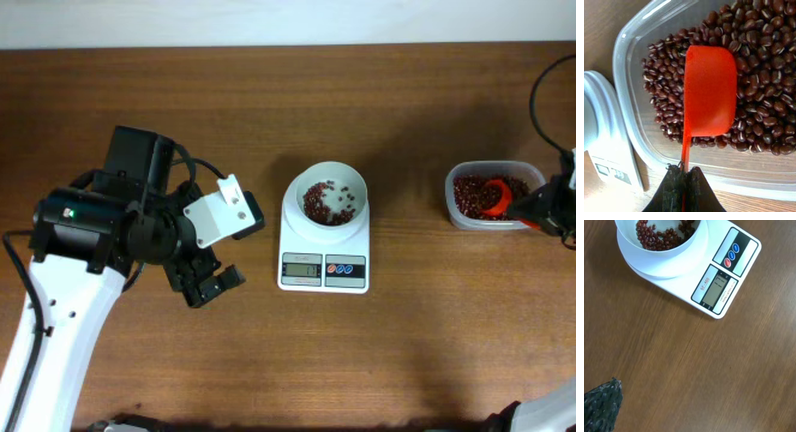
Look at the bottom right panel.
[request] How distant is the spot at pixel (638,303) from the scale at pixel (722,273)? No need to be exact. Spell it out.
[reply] Six inches
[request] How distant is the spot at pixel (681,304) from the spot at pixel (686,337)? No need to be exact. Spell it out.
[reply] Two inches
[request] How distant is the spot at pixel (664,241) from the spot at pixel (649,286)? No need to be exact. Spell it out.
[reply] Three inches
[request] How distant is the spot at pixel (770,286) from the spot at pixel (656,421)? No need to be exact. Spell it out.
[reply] Twelve inches
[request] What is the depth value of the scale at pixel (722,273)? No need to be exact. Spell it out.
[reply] Twelve inches
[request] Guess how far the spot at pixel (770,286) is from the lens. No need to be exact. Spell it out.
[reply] Thirteen inches
